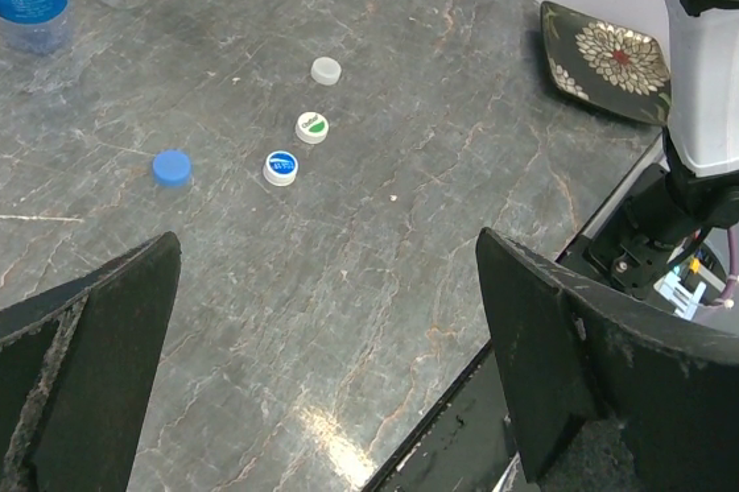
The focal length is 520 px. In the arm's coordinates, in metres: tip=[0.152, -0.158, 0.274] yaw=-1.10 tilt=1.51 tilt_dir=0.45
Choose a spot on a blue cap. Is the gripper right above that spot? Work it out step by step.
Blue cap: at (172, 165)
Spot straight below the gripper: (240, 422)
Gap right in the picture ≈ -0.079 m
Gap up in the picture ≈ 0.200 m
Picture right, in the arm's axes = (cos(yaw), sin(yaw)) = (cos(-1.10), sin(-1.10)) = (0.454, -0.891)
Picture up, in the arm's axes = (-sin(yaw), cos(yaw)) = (0.891, 0.454)
Move = gap right × picture right + gap up × picture up = -0.079 × (0.454, -0.891) + 0.200 × (0.891, 0.454) = (0.142, 0.161) m
New position = tip + move = (0.152, -0.158) + (0.142, 0.161) = (0.294, 0.003) m
Length of the move = √(0.142² + 0.161²) = 0.215 m
Lined up (within 0.02 m)? 0.215 ≥ 0.02, so no
